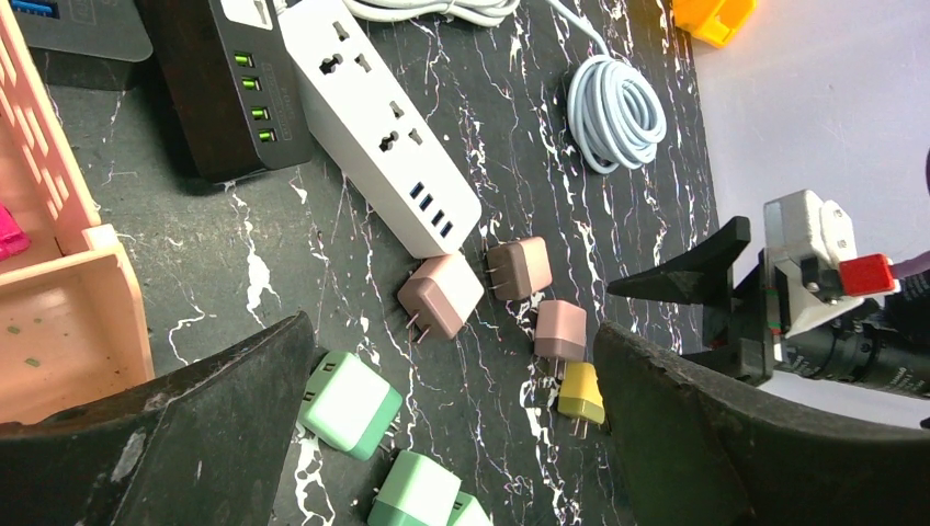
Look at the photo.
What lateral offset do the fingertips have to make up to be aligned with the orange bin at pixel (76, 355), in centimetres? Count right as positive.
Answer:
-14.9
